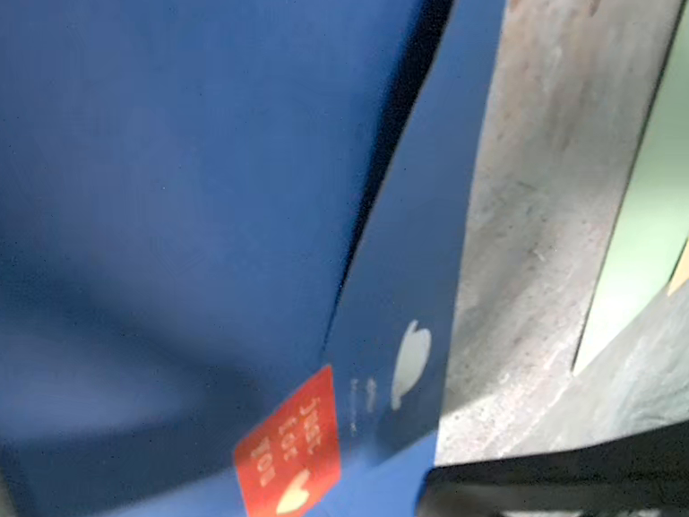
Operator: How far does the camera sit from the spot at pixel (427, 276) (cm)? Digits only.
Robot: 14.5
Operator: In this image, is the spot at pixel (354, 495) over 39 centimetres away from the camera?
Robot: No.
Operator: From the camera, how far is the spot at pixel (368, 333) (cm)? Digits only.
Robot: 13.5
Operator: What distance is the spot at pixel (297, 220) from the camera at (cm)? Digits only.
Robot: 10.1
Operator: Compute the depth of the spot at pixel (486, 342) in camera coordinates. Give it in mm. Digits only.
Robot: 189
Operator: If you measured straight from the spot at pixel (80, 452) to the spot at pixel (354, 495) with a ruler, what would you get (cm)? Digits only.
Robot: 9.3
